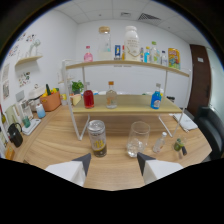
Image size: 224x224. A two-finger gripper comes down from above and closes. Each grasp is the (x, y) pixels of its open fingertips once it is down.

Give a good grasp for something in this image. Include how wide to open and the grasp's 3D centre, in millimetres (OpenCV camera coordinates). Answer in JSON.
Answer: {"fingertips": [[157, 136], [165, 143]], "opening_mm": 46, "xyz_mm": [189, 105, 284]}

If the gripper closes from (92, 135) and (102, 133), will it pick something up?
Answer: No

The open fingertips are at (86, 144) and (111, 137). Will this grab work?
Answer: No

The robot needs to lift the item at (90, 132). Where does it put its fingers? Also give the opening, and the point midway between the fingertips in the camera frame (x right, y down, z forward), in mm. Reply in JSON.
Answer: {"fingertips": [[85, 133], [108, 130]], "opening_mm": 74, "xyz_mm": [-48, 62, 268]}

